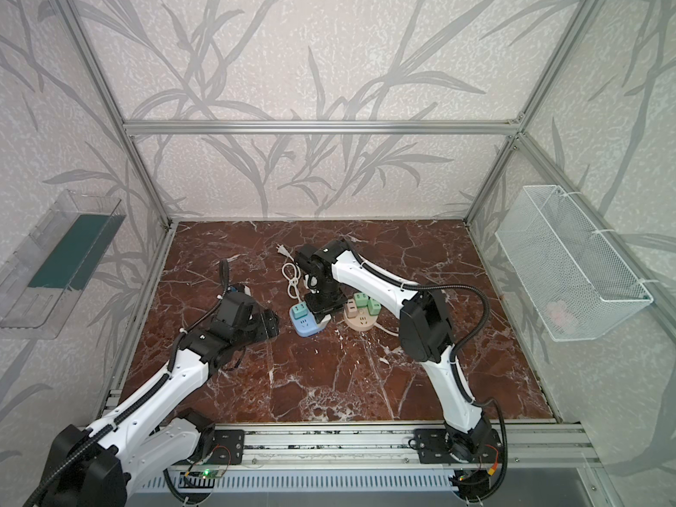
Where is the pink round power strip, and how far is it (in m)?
(364, 320), 0.939 m
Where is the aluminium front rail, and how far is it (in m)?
(545, 445), 0.769 m
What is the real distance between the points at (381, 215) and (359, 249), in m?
0.219
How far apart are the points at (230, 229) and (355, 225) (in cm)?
48.3
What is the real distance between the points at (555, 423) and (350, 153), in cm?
94.8
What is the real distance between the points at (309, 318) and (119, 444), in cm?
58.4
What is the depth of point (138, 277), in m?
1.091
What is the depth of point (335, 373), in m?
0.870
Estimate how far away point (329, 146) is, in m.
1.052
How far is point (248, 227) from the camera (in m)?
1.224
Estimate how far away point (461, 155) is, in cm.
107.5
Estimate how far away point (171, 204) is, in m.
1.220
